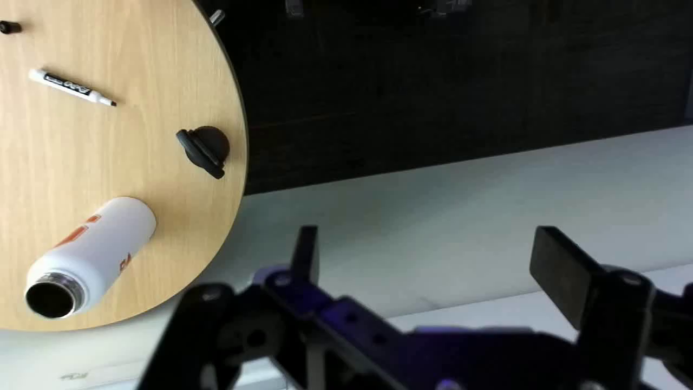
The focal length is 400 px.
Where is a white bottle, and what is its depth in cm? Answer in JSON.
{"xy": [73, 274], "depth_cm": 50.1}
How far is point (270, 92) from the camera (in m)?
1.391
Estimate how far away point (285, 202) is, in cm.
124.5
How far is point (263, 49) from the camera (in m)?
1.348
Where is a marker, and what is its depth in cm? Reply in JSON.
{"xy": [39, 75], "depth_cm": 59.3}
